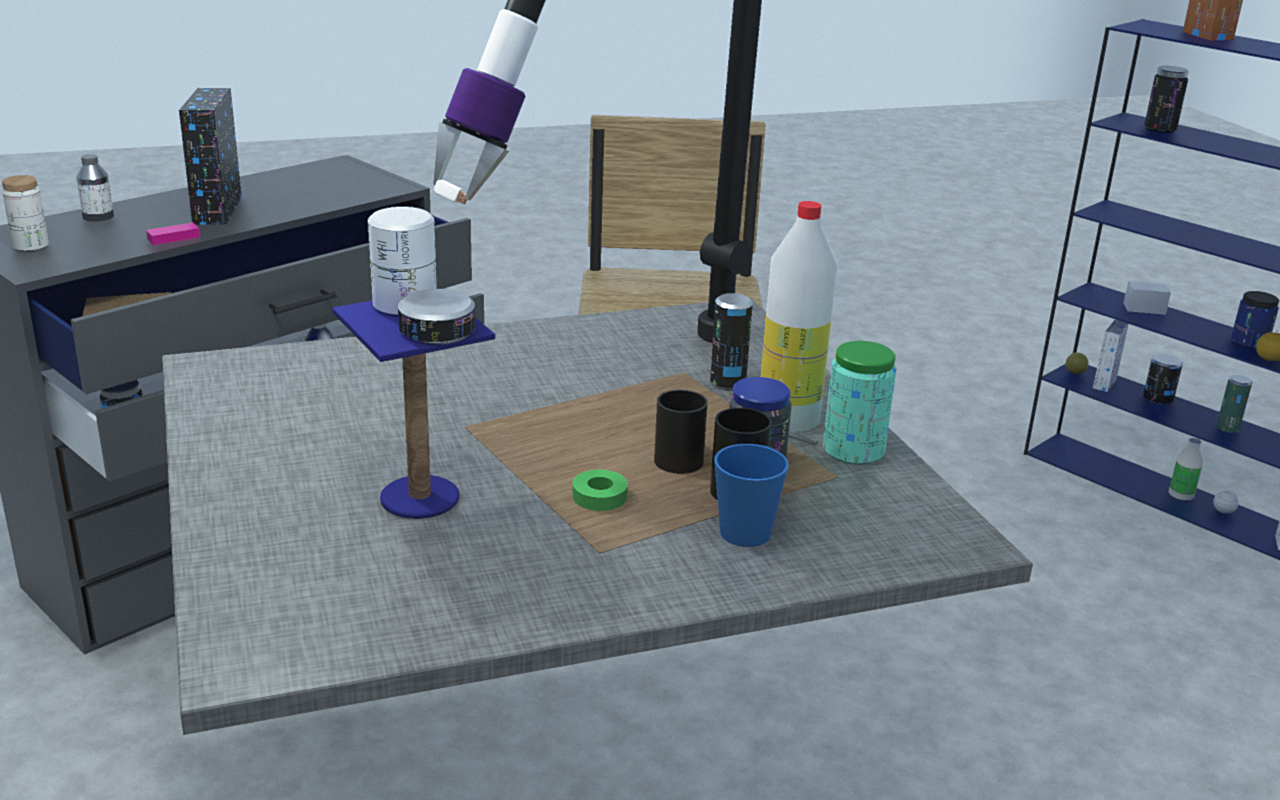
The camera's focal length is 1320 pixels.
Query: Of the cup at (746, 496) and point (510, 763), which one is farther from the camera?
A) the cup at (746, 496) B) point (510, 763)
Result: B) point (510, 763)
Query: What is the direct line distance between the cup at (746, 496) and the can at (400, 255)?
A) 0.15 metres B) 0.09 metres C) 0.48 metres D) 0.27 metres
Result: C) 0.48 metres
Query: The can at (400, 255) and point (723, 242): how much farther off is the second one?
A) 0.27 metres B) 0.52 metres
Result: B) 0.52 metres
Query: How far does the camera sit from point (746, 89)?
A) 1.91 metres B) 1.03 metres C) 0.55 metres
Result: A) 1.91 metres
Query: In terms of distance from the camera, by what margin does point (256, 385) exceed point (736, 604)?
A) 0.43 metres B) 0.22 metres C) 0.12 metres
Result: A) 0.43 metres
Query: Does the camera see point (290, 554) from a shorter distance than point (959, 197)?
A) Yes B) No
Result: A) Yes
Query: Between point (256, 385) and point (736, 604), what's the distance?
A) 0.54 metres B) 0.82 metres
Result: B) 0.82 metres
